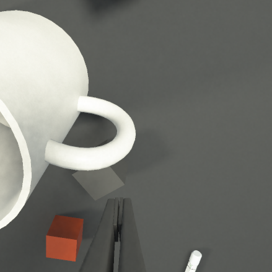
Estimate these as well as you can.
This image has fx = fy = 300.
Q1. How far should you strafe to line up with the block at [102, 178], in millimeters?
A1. left 15 mm

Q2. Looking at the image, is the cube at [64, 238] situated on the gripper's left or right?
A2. left

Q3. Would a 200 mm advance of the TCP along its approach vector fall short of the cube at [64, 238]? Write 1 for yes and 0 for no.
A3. 0

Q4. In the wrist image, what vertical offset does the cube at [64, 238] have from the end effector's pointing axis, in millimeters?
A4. down 85 mm

